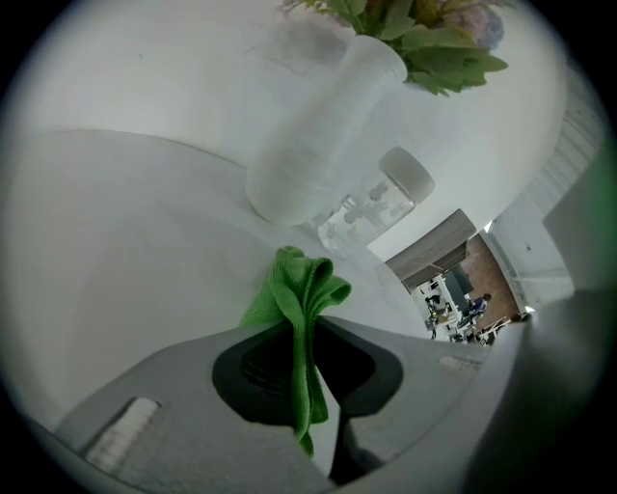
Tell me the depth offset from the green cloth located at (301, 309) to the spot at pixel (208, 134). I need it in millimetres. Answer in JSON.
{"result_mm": 71}

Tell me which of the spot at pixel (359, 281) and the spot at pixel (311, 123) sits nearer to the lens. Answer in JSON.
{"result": "spot at pixel (311, 123)"}

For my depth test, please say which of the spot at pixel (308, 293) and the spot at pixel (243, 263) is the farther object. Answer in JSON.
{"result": "spot at pixel (243, 263)"}

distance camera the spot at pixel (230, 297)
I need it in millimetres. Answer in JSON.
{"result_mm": 104}

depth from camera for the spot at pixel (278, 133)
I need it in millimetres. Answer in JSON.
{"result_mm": 112}

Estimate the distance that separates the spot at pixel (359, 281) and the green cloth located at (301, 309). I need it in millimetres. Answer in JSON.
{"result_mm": 132}

